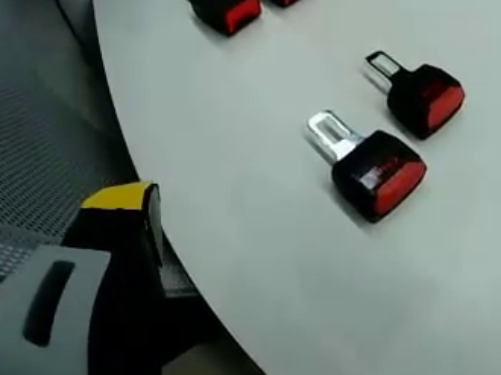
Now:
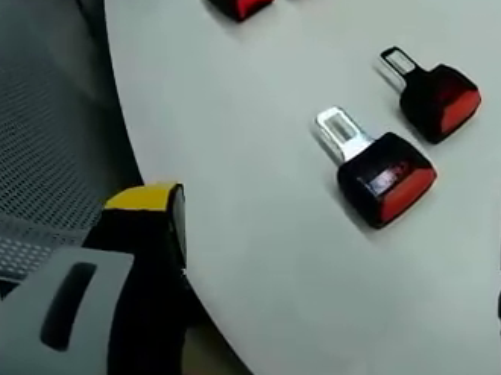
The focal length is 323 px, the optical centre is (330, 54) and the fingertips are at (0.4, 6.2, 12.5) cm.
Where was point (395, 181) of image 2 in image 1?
[387, 176]
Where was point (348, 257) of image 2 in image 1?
[345, 253]
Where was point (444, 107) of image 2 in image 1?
[429, 103]
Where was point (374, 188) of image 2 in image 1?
[367, 183]
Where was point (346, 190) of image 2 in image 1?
[341, 187]
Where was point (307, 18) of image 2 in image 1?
[294, 29]
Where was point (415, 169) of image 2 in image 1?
[405, 163]
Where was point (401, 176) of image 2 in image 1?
[393, 171]
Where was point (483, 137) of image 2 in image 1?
[470, 130]
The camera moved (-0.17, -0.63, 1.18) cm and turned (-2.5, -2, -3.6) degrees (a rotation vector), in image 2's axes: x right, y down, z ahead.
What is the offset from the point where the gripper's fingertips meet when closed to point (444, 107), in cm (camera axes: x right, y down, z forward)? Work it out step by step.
In image 1: (429, 103)
Lens distortion: small
With the camera's turn undone = (429, 103) rotated by (2.5, 2, 3.6) degrees = (438, 96)
Shift in y = 96 − 107 = -11 px
Pixels from centre = 96 − 54 = 42 px
Depth = (focal length × move down − pixels from centre × move ahead) / shift = (323 × (-0.63) − 42 × 1.18) / (-11) = (-203.49 − 49.56) / (-11) = -253.05 / (-11) = 23.0 cm
Right of the camera ≈ 8.5 cm
Down from the camera ≈ 4.0 cm
From the fingertips = (right, down, depth) − fingertips = (8.5, 4.0, 23.0) − (0.4, 6.2, 12.5) = (8.1, -2.2, 10.5) cm
Is that point where the fingertips would close? no
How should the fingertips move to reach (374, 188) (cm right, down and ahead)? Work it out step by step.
In image 1: (367, 183)
Lens distortion: small
With the camera's turn undone = (367, 183) rotated by (2.5, 2, 3.6) degrees = (370, 170)
Shift in y = 170 − 188 = -18 px
Pixels from centre = 170 − 54 = 116 px
Depth = (focal length × move down − pixels from centre × move ahead) / shift = (323 × (-0.63) − 116 × 1.18) / (-18) = (-203.49 − 136.88) / (-18) = -340.37 / (-18) = 18.9 cm
Right of the camera ≈ 2.7 cm
Down from the camera ≈ 8.4 cm
From the fingertips = (right, down, depth) − fingertips = (2.7, 8.4, 18.9) − (0.4, 6.2, 12.5) = (2.3, 2.2, 6.4) cm
Is that point where the fingertips would close? no
